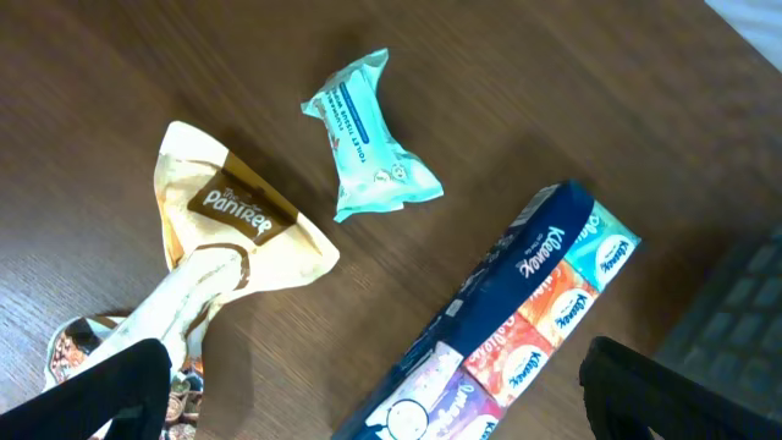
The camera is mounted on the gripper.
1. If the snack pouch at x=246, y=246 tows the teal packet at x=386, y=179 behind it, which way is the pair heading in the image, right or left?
Left
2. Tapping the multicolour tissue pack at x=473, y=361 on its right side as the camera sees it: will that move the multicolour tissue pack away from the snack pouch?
No
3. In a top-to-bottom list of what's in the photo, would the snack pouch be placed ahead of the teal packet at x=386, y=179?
No
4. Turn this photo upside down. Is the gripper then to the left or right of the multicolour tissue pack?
Right
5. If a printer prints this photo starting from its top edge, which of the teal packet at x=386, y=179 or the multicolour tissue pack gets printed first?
The teal packet
